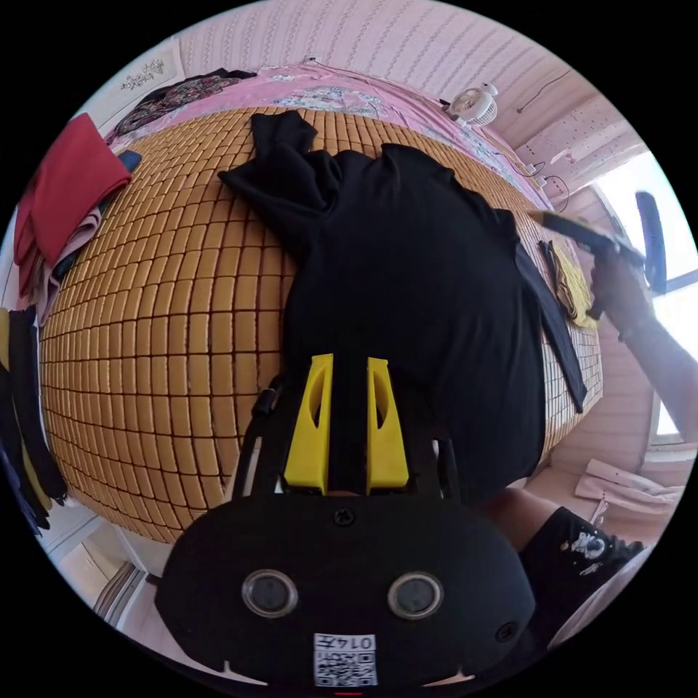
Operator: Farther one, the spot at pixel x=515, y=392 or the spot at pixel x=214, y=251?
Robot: spot at pixel x=515, y=392
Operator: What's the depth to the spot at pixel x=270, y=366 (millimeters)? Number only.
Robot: 196
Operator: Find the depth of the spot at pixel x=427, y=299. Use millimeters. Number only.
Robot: 250
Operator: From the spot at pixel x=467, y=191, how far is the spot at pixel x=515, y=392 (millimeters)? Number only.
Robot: 422
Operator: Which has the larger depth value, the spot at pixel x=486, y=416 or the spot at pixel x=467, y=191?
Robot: spot at pixel x=467, y=191
